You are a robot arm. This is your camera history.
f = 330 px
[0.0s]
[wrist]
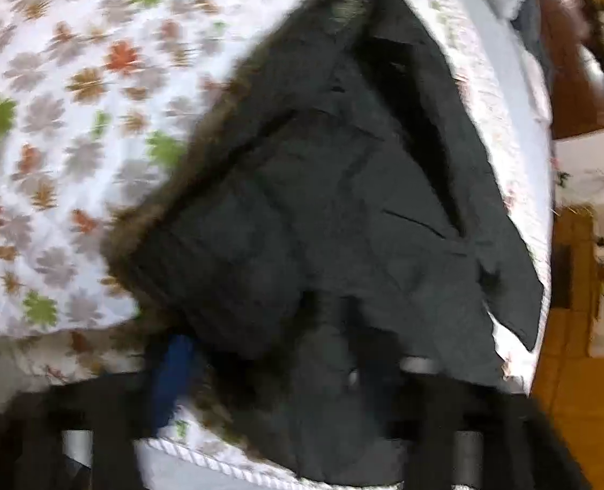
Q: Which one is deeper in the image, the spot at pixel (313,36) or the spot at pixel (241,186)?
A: The spot at pixel (313,36).
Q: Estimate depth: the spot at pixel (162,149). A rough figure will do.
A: 94 mm.
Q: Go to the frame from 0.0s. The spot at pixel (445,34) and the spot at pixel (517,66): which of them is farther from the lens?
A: The spot at pixel (517,66).
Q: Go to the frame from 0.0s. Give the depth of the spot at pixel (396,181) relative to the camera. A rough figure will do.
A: 159 mm.
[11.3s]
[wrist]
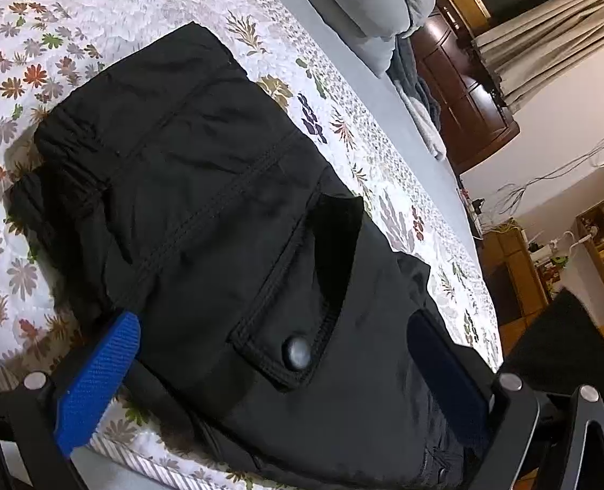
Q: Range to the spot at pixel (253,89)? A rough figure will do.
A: 180 mm.
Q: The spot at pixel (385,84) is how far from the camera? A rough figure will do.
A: 1187 mm.
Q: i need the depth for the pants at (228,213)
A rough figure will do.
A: 142 mm.
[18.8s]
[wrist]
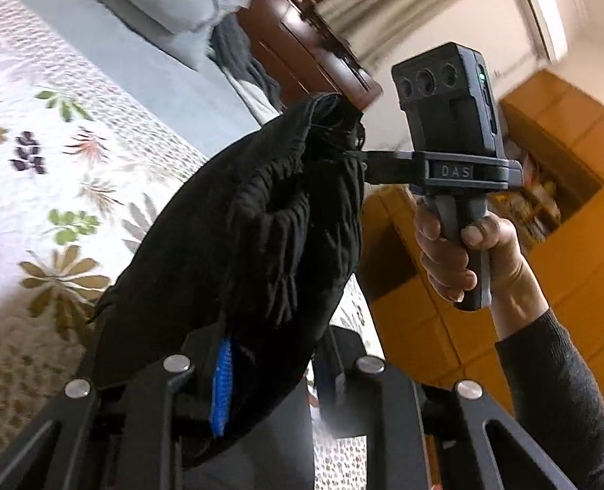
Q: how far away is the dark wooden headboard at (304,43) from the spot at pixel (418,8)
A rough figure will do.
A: 819 mm.
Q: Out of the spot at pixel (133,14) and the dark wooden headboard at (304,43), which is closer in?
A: The spot at pixel (133,14).
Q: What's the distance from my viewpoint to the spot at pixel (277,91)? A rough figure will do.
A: 1506 mm.
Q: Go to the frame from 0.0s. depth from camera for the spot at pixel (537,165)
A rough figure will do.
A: 914 mm.
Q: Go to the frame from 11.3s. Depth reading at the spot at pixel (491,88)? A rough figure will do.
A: 1713 mm.
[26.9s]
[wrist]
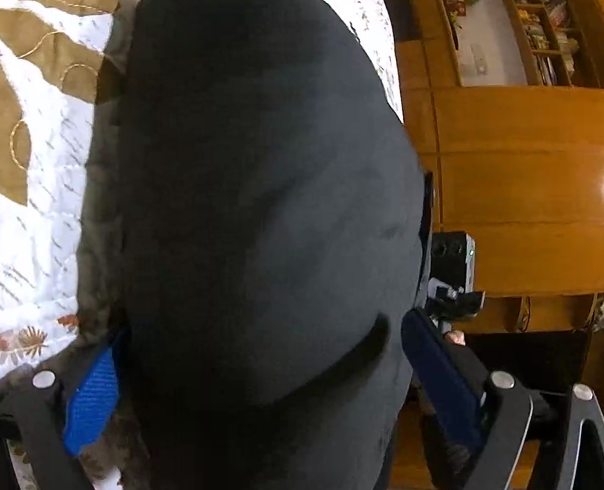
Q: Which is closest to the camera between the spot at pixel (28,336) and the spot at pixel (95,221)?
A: The spot at pixel (28,336).
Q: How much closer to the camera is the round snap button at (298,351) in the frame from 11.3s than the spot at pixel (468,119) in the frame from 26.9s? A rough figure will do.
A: 1393 mm.
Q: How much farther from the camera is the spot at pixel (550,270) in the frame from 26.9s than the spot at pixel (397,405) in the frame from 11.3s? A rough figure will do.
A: 1209 mm.
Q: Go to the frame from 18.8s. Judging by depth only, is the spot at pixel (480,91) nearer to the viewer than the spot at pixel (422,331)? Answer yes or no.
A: Yes.
